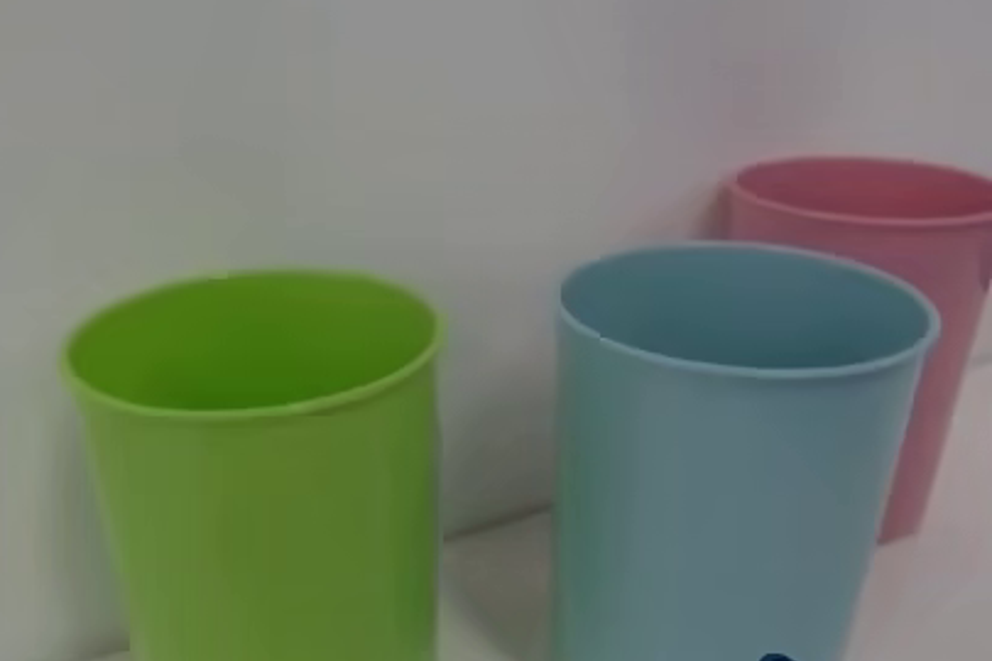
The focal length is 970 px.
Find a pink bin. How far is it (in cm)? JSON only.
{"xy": [941, 233], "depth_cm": 52.9}
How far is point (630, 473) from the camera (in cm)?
41.3
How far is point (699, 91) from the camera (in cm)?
60.5
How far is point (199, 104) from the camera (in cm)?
47.4
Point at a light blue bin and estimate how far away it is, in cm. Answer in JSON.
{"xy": [723, 456], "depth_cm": 38.8}
